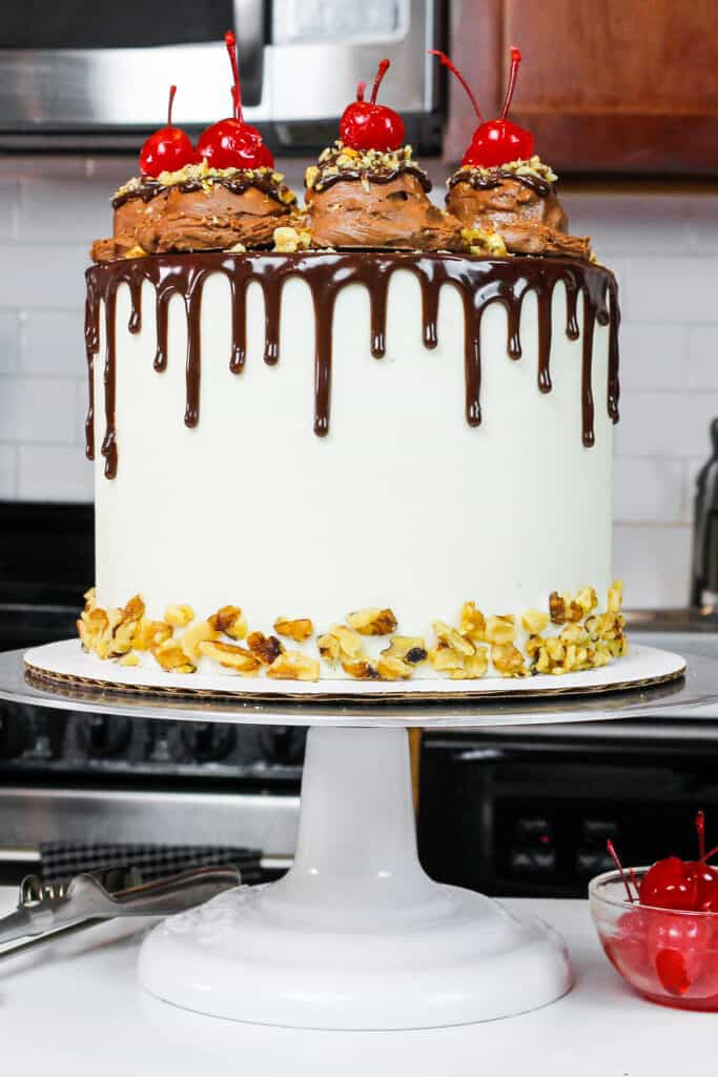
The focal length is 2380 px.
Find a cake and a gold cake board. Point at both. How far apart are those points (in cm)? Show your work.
Cake: pixel (352, 413), depth ≈ 81.1 cm
Gold cake board: pixel (233, 688), depth ≈ 77.6 cm
Difference across the image ≈ 9.9 cm
Depth difference = 81.1 − 77.6 = 3.5 cm
Total distance = √(difference across the image² + depth difference²) = √(9.9² + 3.5²) = 10.5 cm
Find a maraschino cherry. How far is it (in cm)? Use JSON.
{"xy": [233, 130], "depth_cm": 85.7}
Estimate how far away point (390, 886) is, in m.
0.813
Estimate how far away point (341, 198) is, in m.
0.821
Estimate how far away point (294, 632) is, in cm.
80.9
